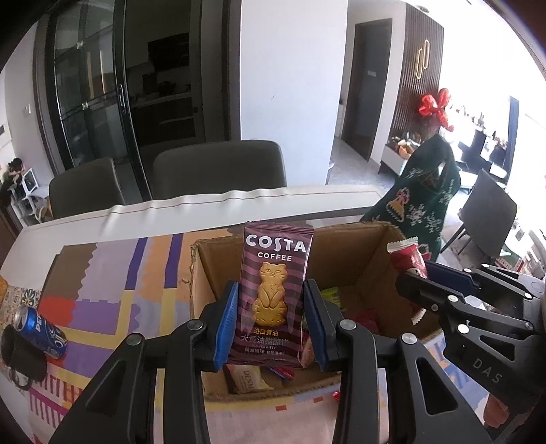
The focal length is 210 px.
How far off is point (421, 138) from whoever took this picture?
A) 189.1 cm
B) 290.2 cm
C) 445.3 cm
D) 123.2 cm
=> A
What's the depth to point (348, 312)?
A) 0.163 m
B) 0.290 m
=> B
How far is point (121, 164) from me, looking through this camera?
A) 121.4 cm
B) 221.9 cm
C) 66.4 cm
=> A
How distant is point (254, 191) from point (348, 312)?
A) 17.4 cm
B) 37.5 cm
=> B
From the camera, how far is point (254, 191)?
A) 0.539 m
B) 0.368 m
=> A
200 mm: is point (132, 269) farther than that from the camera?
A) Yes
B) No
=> A
